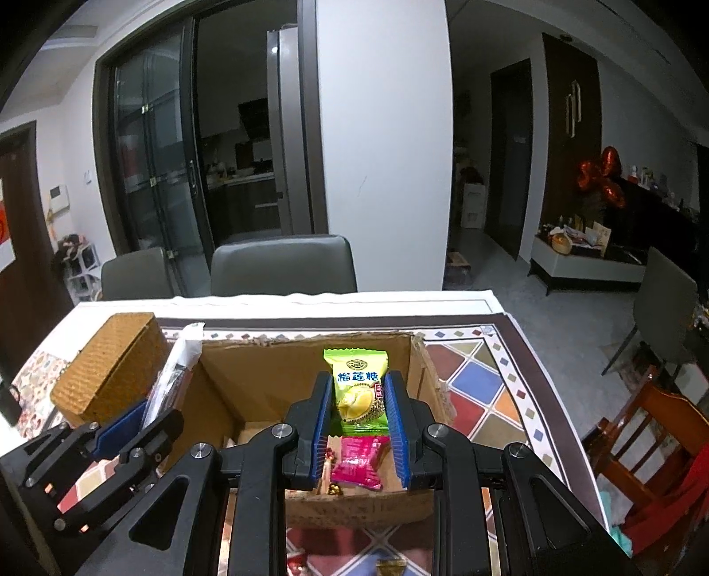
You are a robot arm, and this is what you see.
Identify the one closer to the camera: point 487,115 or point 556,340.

Point 556,340 is closer to the camera.

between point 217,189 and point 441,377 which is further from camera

Point 217,189 is the more distant one.

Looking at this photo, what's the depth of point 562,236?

Looks like 1.62 m.

